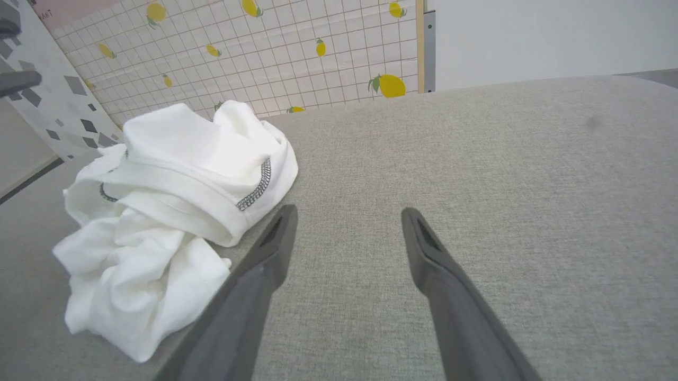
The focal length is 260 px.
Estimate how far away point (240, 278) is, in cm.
7.1
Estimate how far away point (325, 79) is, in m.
0.854
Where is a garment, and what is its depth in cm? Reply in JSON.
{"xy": [175, 143], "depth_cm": 18.2}
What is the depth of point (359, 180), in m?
0.227
